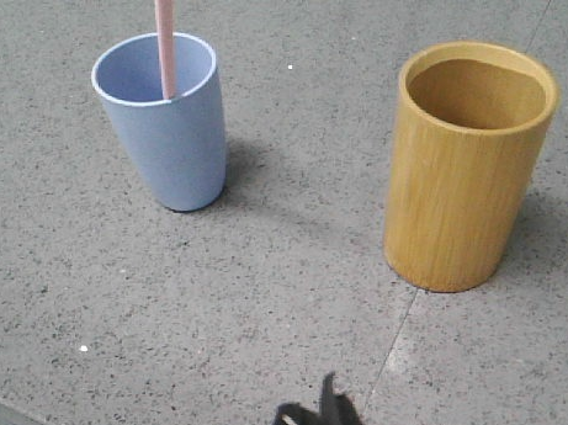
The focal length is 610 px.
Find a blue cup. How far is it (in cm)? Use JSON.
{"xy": [174, 138], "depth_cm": 38.4}
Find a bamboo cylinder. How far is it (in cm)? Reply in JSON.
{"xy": [477, 104], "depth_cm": 36.4}
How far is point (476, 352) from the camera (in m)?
0.370
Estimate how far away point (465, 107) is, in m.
0.369
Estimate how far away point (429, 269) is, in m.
0.383
